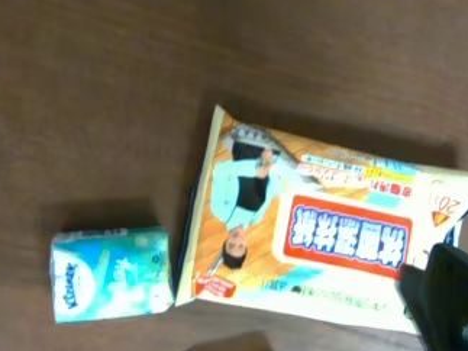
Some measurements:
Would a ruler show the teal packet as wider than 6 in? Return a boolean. False
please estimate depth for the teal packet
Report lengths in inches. 11.7 in
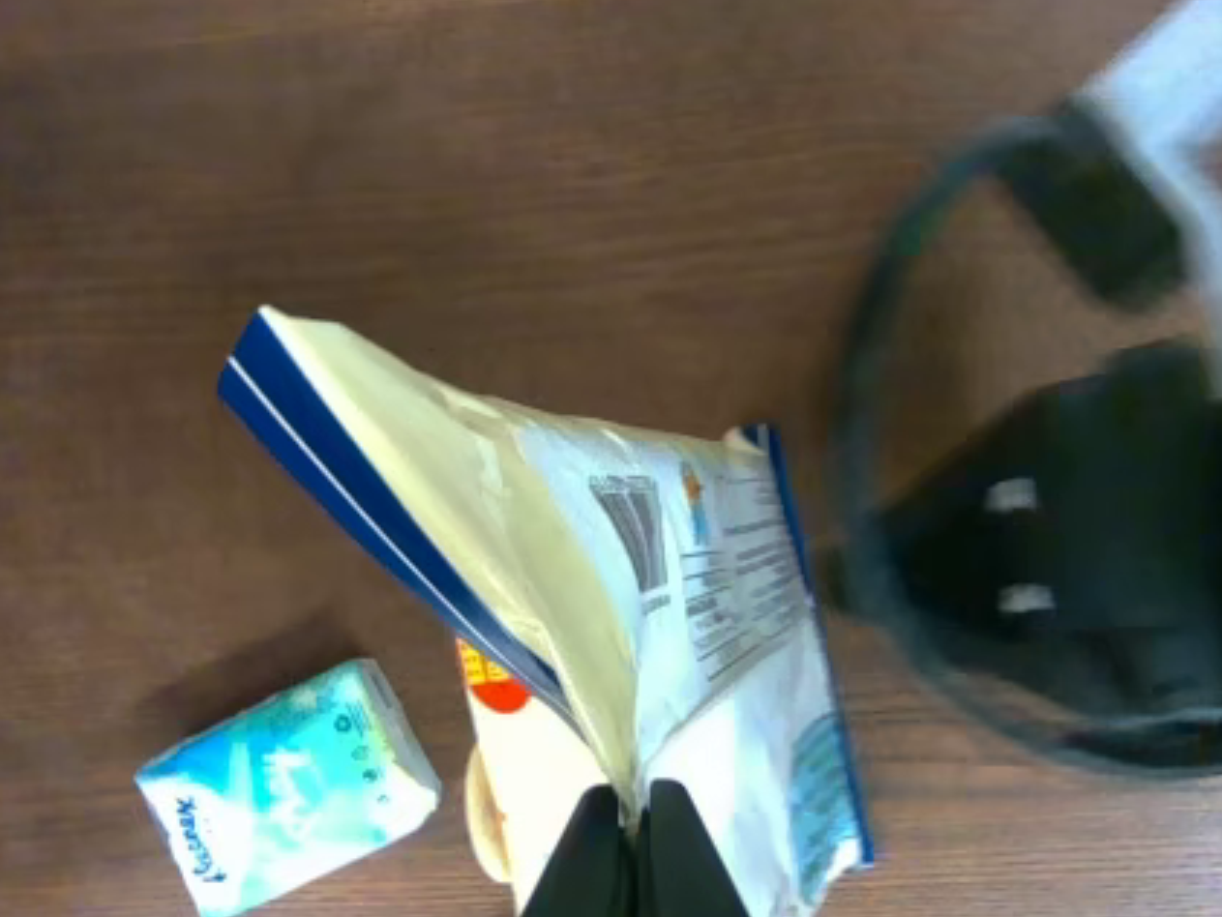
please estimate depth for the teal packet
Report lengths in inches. 10.7 in
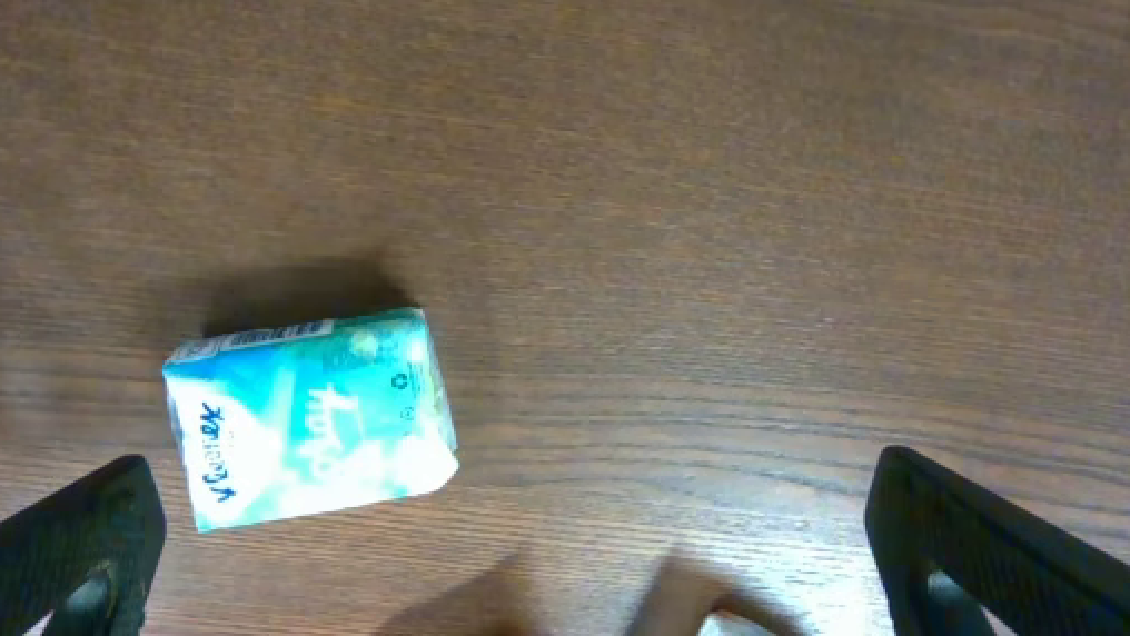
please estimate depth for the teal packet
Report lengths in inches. 7.9 in
